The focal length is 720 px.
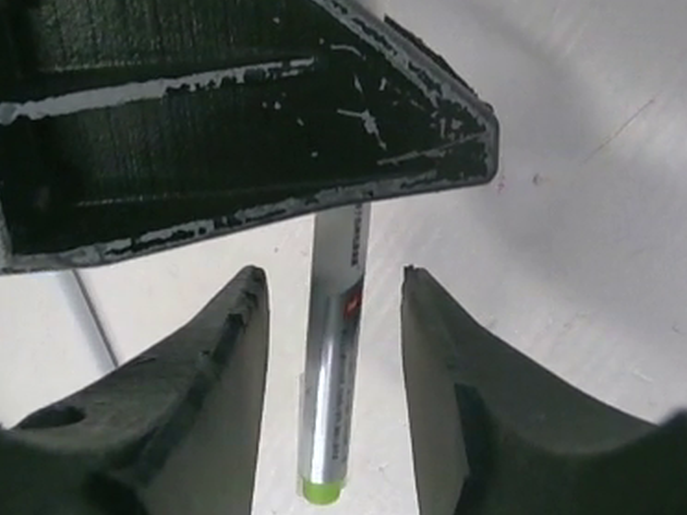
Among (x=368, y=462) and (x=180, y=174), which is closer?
(x=180, y=174)

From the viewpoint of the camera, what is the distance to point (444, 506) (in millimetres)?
89

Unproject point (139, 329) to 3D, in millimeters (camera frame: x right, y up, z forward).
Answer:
(-77, -27, 274)

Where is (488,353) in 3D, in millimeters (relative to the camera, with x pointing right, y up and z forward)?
(20, -13, 98)

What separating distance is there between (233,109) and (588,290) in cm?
12.2

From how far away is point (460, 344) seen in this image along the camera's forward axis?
0.102m

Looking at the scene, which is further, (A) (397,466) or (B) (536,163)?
(A) (397,466)

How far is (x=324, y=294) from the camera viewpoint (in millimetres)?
136

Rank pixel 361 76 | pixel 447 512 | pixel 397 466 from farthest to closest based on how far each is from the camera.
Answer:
pixel 397 466 → pixel 361 76 → pixel 447 512

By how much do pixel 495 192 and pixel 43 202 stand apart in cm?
12.9

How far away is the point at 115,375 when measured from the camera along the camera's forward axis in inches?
3.61

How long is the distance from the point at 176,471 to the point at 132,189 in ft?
0.191

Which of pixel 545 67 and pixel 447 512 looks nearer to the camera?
pixel 447 512

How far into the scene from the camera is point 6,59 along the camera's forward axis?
0.317 ft

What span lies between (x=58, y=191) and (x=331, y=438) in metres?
0.074

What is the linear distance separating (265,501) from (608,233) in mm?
150

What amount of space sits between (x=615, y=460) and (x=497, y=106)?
0.542 ft

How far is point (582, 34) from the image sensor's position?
183 millimetres

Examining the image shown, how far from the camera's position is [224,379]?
90 mm

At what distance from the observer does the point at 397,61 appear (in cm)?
10.8

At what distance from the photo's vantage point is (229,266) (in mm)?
249

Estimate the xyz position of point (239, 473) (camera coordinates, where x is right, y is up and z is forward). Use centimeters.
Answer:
(-1.5, -3.0, 10.3)

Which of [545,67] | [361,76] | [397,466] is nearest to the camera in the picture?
[361,76]
